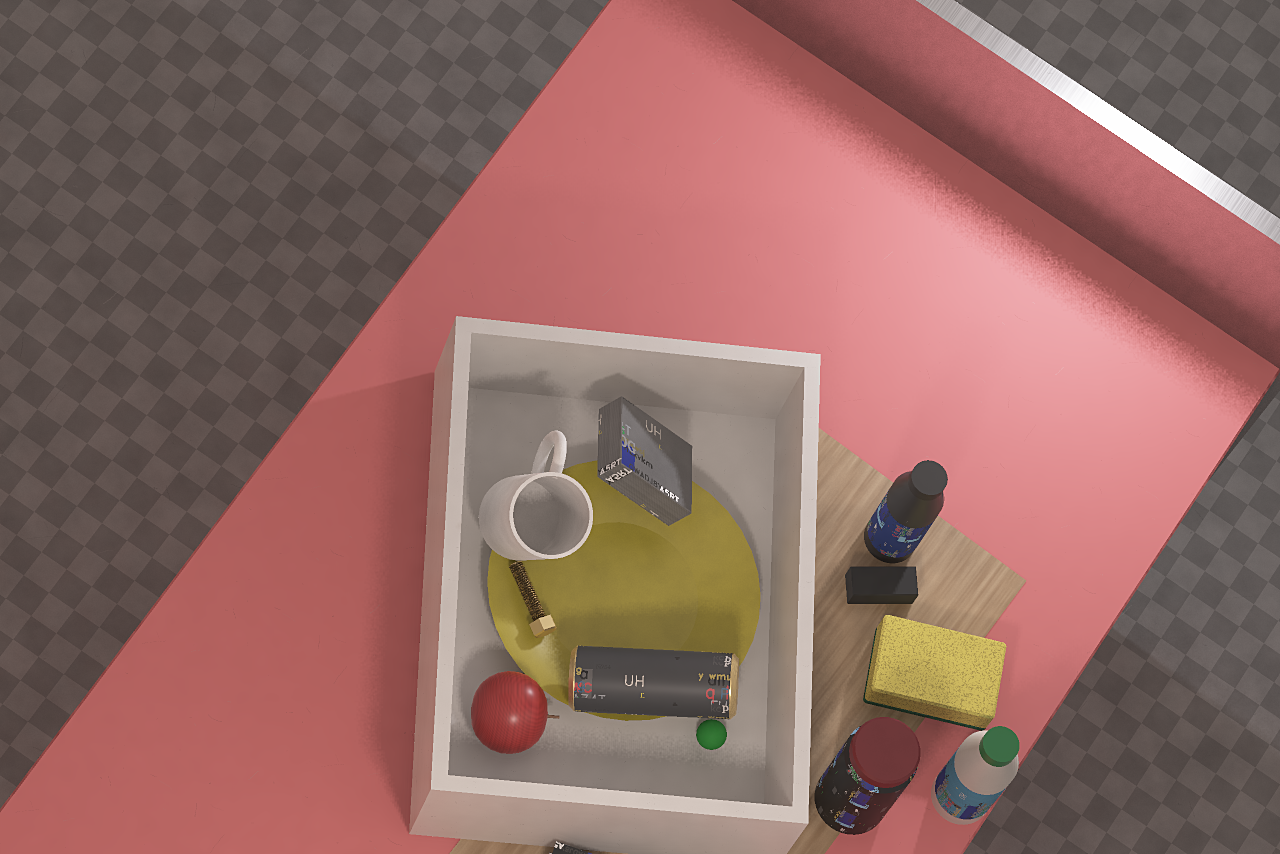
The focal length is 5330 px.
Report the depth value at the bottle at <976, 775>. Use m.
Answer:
approximately 4.24m
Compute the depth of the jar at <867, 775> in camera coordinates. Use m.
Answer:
approximately 4.19m
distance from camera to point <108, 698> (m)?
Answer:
approximately 4.25m
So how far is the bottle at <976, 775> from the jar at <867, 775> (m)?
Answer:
approximately 0.10m
